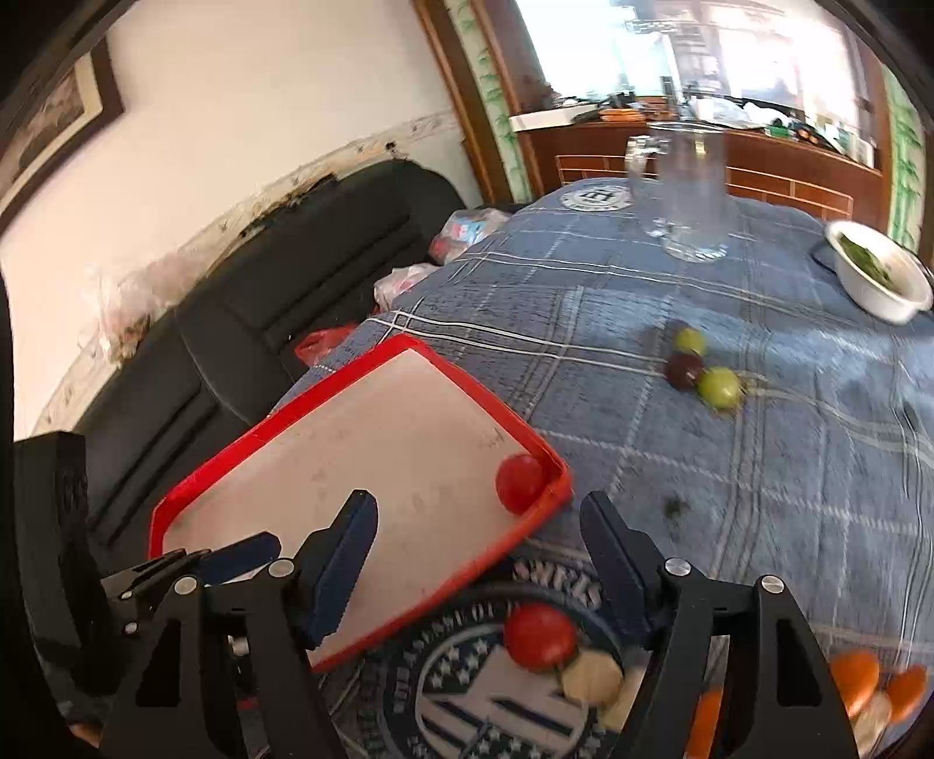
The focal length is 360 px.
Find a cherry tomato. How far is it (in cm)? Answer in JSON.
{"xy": [519, 484], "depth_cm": 17.6}
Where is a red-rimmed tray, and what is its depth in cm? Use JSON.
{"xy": [234, 462], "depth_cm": 25.6}
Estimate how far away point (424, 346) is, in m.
0.28
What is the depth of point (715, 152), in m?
0.22
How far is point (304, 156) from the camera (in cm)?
93.1
